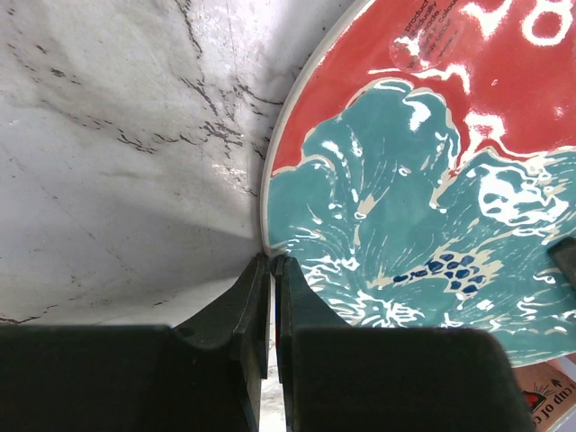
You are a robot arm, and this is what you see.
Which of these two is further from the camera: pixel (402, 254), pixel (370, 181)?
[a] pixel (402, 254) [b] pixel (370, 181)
[a]

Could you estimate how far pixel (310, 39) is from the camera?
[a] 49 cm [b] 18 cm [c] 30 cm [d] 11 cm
[d]

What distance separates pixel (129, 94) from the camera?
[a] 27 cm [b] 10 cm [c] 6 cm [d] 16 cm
[b]

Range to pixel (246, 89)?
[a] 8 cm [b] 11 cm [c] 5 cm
[b]

